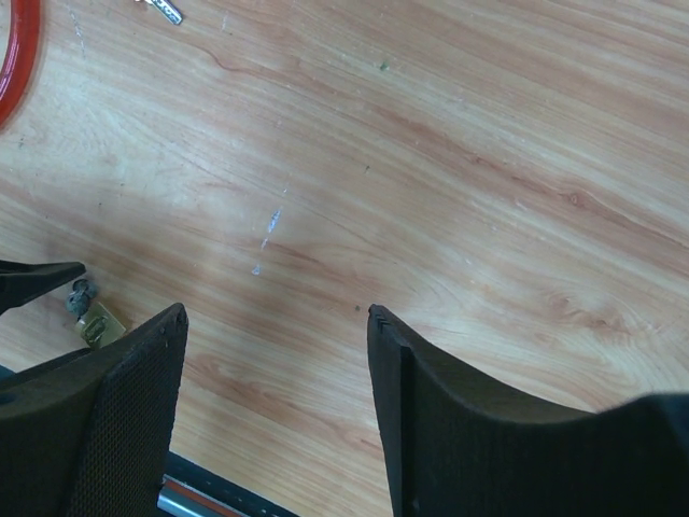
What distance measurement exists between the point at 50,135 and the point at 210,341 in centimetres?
16.4

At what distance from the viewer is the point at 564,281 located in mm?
267

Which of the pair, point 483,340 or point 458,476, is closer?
point 458,476

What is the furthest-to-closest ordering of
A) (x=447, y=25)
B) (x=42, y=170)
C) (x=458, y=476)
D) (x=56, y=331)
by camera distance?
(x=56, y=331) → (x=42, y=170) → (x=447, y=25) → (x=458, y=476)

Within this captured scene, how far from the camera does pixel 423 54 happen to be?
0.811 feet

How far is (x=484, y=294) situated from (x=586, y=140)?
0.095m

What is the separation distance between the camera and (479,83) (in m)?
0.248

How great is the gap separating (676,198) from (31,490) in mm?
295

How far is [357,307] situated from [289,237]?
0.058m

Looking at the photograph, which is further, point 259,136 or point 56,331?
point 56,331

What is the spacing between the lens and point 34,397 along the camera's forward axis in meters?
0.070

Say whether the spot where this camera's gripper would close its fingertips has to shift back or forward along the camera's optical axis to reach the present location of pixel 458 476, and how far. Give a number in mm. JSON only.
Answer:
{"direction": "back", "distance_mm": 77}

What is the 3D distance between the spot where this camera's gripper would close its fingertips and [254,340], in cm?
14.8

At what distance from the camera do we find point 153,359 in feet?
0.358

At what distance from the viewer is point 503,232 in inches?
10.38

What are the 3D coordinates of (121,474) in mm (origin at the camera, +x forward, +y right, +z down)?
(90, -45, 44)

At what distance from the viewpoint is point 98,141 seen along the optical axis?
0.880 feet

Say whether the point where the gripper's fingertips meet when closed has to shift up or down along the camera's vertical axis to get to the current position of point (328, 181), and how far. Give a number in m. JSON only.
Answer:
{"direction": "up", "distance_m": 0.062}

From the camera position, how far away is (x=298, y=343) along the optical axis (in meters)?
0.286

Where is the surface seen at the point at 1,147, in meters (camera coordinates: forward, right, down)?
(0.273, -0.219, -0.071)

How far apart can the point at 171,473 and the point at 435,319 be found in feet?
0.709

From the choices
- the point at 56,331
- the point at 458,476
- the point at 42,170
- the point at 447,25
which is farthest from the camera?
the point at 56,331

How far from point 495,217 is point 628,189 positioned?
0.218 feet

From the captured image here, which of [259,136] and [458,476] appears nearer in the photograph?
[458,476]

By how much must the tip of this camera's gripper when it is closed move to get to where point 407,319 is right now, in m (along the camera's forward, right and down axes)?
(0.130, 0.058, 0.017)

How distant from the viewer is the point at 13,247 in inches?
11.28

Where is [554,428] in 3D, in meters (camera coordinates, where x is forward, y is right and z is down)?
(0.046, 0.020, 0.016)
